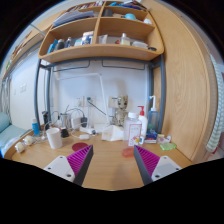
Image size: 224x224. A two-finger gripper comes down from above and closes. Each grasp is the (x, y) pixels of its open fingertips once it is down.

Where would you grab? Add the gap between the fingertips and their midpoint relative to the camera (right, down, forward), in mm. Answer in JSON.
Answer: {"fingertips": [[77, 138], [92, 138]], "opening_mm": 86, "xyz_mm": [-159, 154, 474]}

